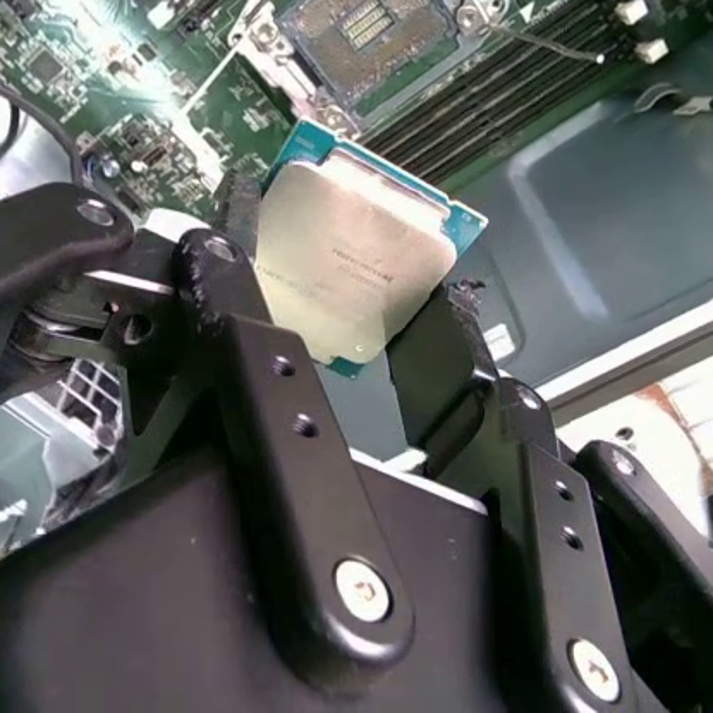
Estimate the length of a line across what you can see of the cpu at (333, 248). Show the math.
Physical span ~ 4.2 cm
Opposite edges: (259, 206), (423, 301)
Span in pixels = sqrt((423 - 259)**2 + (301 - 206)**2) = 190 px
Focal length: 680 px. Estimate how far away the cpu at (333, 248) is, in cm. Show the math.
Distance = focal length * physical span / span in pixels = 680 * 4.2 / 190 = 15.0 cm
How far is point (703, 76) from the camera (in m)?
0.268
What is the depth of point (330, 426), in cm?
8.1
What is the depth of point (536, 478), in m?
0.094
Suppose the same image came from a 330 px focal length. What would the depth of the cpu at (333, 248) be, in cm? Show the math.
Distance = focal length * physical span / span in pixels = 330 * 4.2 / 190 = 7.3 cm
